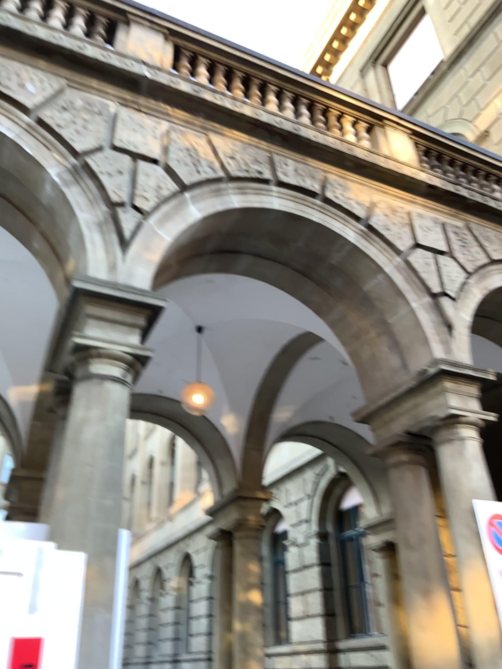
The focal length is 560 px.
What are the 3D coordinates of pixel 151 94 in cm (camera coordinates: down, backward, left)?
(-201, -484, 85)

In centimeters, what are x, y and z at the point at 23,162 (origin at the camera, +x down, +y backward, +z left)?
(-123, -417, 168)

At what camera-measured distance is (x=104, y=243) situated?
396 centimetres

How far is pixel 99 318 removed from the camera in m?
3.61

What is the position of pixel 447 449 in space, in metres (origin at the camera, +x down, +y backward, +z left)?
(0.98, -4.52, -1.59)

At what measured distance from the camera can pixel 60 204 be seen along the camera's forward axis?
412cm

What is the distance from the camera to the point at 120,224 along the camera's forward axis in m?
4.10

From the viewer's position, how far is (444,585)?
428 cm

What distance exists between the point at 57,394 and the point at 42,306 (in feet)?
2.83

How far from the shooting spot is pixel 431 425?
4.74m

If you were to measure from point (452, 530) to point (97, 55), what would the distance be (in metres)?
4.65

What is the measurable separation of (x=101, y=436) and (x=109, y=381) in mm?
360

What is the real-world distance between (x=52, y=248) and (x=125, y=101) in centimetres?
138

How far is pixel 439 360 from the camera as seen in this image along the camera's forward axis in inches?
193

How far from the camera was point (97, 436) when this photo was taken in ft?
10.5

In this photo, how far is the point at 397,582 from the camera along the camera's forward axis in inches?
192
